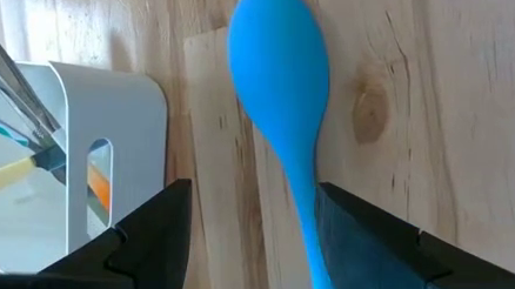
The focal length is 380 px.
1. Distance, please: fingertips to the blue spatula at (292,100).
3.9 in
